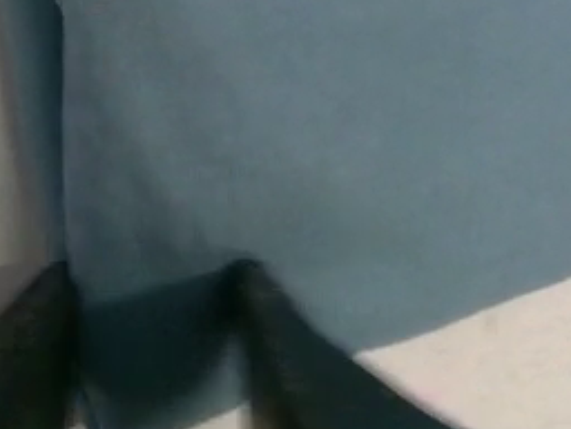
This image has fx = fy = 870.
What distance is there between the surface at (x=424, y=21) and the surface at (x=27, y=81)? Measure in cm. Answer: 8.6
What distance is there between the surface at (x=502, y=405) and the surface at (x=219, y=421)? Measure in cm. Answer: 9.0
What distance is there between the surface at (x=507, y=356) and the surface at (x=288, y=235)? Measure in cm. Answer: 9.1
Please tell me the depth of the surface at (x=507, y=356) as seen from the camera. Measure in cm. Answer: 23.3
